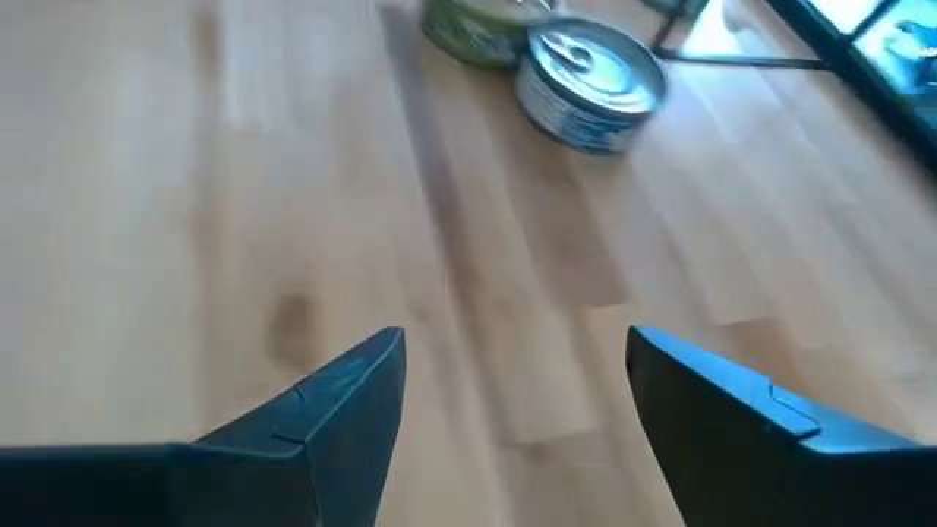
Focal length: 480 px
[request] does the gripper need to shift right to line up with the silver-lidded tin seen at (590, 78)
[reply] yes
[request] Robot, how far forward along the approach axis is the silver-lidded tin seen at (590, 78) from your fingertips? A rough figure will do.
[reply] roughly 19 cm
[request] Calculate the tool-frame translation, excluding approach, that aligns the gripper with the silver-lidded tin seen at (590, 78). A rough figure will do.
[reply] right: 5 cm, then up: 6 cm
